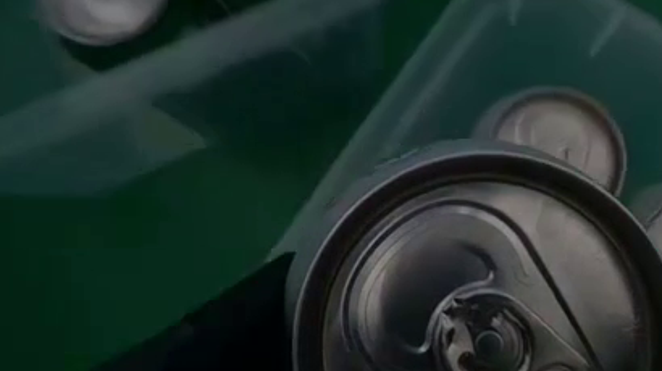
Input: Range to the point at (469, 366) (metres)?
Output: Approx. 0.079 metres.
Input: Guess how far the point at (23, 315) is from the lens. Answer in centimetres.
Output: Approx. 35.3 centimetres.
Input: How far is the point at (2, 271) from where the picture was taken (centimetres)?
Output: Approx. 36.0 centimetres.
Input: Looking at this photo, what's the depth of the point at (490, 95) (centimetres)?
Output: Approx. 21.7 centimetres.
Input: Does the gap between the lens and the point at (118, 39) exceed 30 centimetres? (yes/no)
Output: No.
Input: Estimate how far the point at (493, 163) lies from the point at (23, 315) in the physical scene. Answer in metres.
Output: Approx. 0.354 metres.
